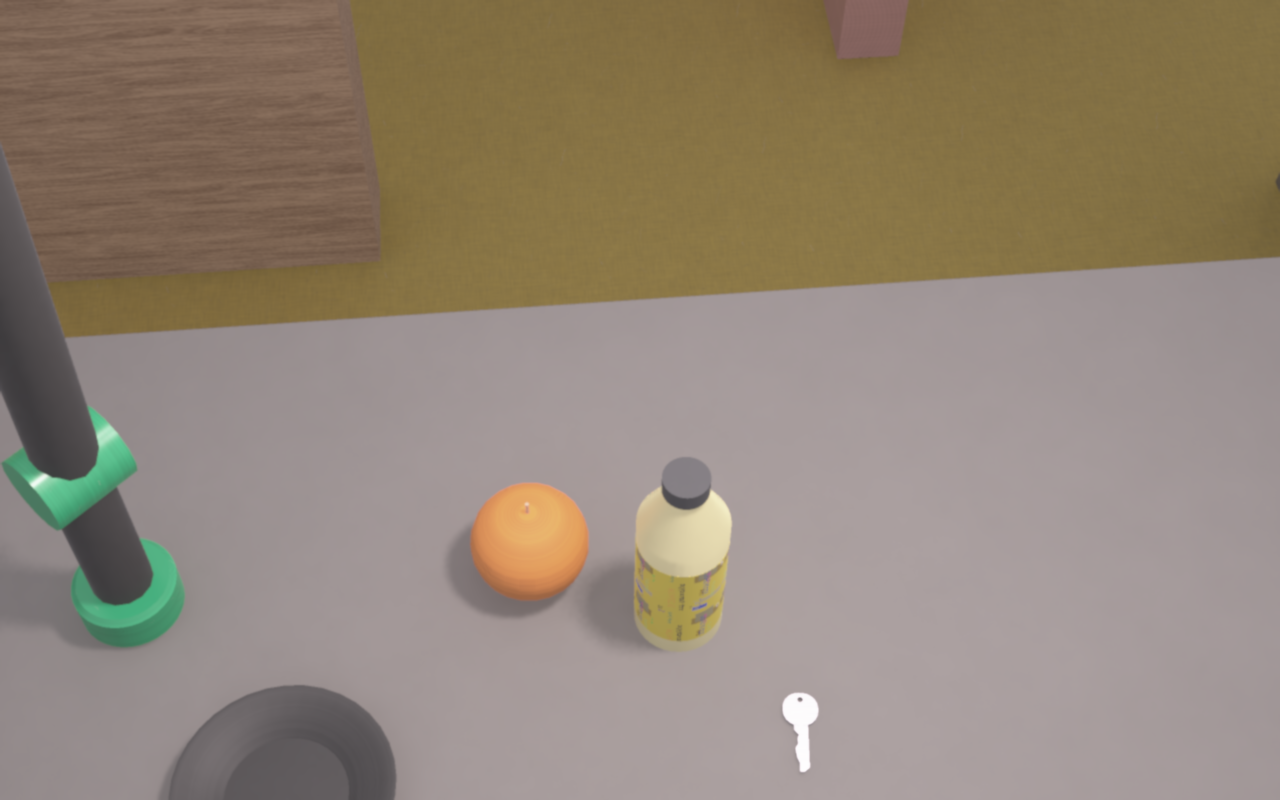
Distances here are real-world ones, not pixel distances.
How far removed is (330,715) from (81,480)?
0.736ft

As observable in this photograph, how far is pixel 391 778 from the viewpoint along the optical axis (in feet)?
3.448

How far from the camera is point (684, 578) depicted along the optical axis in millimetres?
1046

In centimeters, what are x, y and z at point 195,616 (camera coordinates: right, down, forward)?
(-30.2, 14.7, 113.6)

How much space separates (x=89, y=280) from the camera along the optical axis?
2471 mm

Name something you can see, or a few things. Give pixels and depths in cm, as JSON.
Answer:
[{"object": "key", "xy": [800, 723], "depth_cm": 109.2}]

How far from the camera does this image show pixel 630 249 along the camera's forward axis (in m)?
2.521

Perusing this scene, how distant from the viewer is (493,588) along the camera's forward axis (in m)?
1.121

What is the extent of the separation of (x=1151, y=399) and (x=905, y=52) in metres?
1.638

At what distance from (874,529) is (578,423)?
0.754 ft

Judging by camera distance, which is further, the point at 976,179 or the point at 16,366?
the point at 976,179

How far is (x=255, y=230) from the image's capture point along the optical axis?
7.928 feet

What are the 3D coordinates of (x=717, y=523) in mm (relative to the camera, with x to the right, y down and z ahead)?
(48, 76, 1032)

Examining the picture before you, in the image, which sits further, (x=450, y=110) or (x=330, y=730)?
(x=450, y=110)

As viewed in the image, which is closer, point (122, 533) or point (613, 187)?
point (122, 533)

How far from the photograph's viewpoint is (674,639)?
111.2 centimetres

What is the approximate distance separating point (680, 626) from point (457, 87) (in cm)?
178.4

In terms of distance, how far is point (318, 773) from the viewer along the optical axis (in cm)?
106.6
